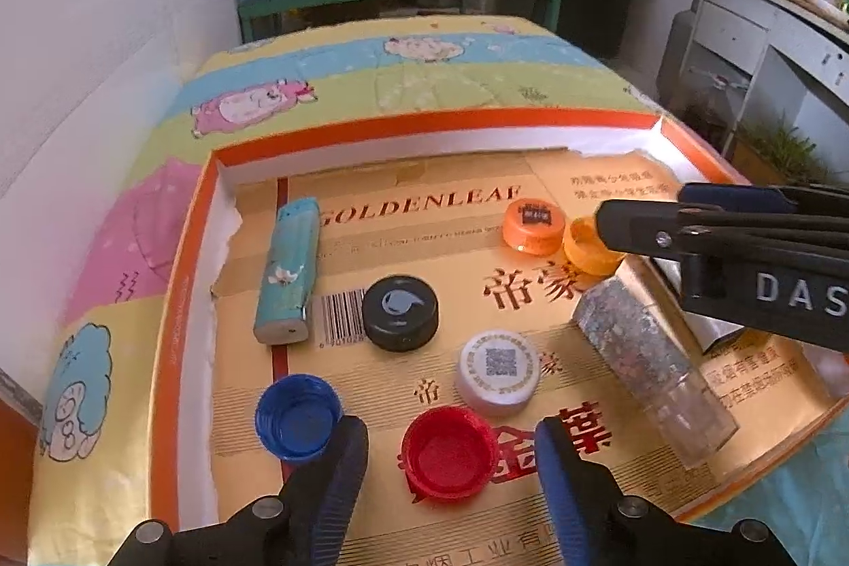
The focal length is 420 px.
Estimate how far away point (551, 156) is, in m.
0.253
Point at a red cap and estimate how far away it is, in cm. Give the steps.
Location: (450, 454)
Edges: (399, 461), (499, 447)
Size in the image = sqrt((499 - 399)^2 + (461 - 447)^2) = 101 px
Actual size: about 3.2 cm
Distance from the camera = focal length * actual size / size in the image = 420 * 3.2 / 101 = 13.3 cm
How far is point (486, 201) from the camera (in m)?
0.219
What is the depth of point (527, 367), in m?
0.144
